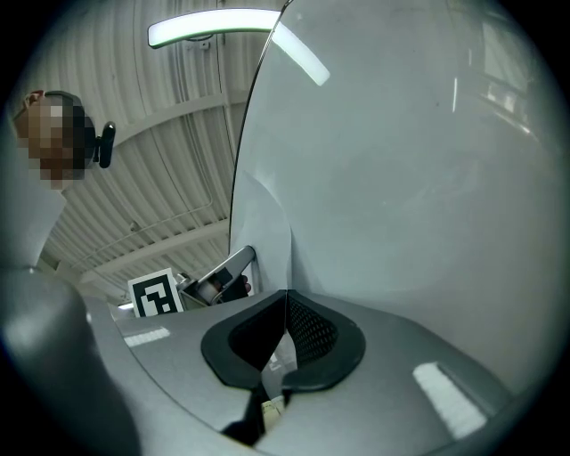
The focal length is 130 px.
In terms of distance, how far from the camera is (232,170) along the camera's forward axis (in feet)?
4.990

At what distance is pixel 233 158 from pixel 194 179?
20.87 inches

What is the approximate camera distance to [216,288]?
16.1cm

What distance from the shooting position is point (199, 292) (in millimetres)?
145

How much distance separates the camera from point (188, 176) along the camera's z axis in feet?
4.328

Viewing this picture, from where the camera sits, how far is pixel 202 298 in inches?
5.75

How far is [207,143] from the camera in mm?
1181

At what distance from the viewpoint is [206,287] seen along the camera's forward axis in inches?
6.03

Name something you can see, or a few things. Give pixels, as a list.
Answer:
- paper [264,233]

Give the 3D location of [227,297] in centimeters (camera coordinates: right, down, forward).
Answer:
(-8.6, 10.6, 17.8)

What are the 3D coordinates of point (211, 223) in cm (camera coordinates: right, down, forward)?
(-113.8, -3.3, 191.9)

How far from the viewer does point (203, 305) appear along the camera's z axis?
13.8 cm
